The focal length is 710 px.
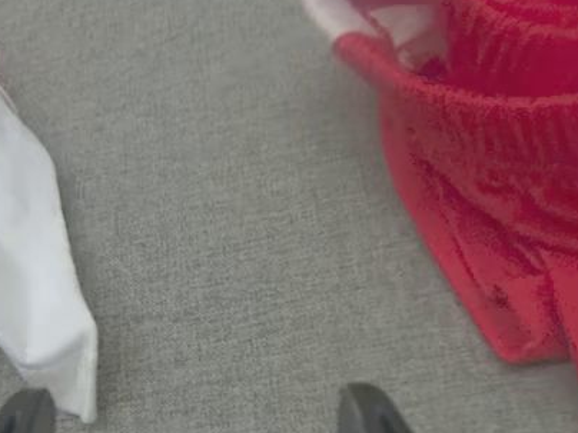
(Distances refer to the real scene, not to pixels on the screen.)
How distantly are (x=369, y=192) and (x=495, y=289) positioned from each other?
42 millimetres

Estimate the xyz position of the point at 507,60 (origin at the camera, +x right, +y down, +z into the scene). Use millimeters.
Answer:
(35, -26, 128)

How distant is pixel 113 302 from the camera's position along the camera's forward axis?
168 millimetres

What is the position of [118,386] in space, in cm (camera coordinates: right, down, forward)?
(-4.0, 3.9, 15.5)

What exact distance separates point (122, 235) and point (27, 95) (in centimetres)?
7.6

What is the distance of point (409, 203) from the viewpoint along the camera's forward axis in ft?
0.539

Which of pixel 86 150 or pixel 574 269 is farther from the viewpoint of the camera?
pixel 86 150

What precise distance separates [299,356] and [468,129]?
0.057 meters

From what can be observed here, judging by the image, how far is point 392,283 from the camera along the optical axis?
6.20 inches

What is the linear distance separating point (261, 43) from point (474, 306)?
10.8 centimetres

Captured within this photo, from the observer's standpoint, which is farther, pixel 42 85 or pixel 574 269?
pixel 42 85

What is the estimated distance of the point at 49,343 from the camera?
14.0 cm

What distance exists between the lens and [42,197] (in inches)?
6.92

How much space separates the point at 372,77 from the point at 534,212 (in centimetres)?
4.1

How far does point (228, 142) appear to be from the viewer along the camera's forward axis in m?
0.193

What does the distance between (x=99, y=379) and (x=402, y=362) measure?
0.068 meters

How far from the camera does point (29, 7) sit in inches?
10.30

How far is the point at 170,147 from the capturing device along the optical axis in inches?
7.74

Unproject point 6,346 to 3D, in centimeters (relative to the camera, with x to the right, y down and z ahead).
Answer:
(-5.9, 2.7, 13.8)

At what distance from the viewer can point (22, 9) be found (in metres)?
0.262
